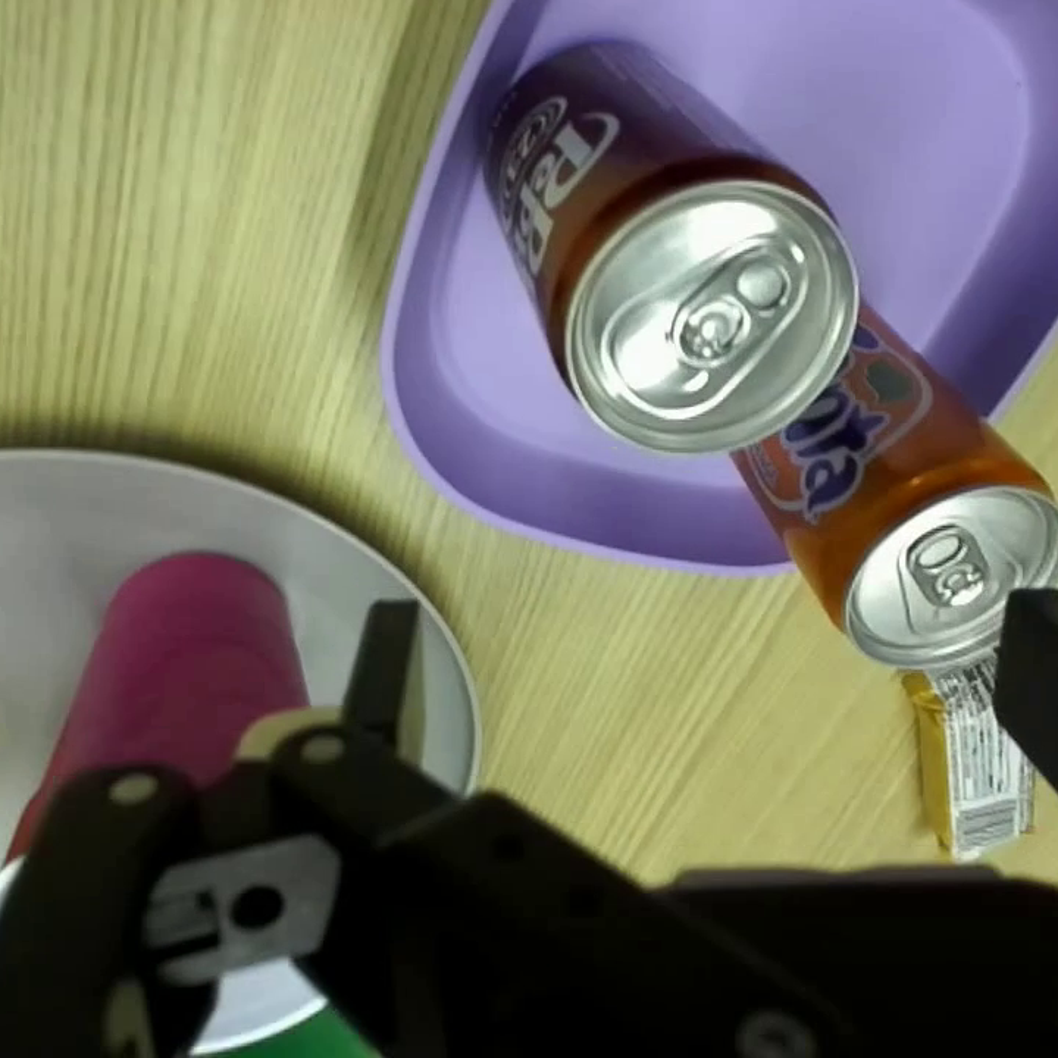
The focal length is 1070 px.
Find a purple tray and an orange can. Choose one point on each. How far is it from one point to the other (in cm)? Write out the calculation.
Purple tray: pixel (952, 108), depth ~ 28.8 cm
Orange can: pixel (920, 523), depth ~ 23.2 cm
Difference in the image plane ~ 11.5 cm
Depth difference = 28.8 - 23.2 = 5.6 cm
Straight-line distance = sqrt(difference in the image plane**2 + depth difference**2) = sqrt(11.5**2 + 5.6**2) = 12.8 cm
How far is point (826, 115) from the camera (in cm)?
28.3
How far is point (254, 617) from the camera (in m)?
0.314
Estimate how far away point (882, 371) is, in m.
0.263
